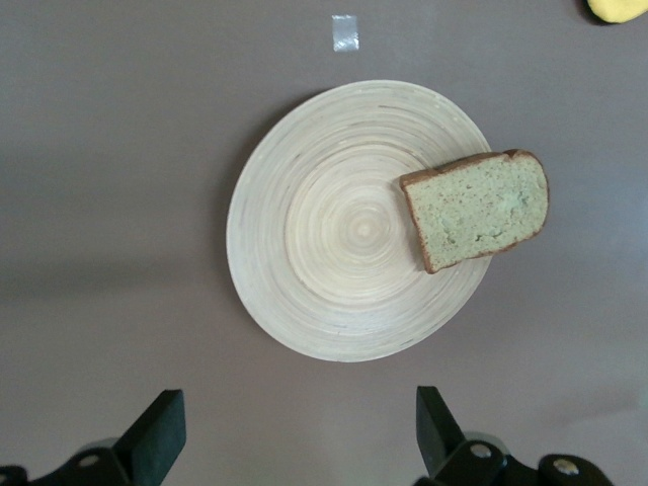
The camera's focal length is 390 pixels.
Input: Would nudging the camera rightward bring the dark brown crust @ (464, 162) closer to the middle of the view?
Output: Yes.
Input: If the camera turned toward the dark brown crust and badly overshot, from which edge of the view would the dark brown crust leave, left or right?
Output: Left.
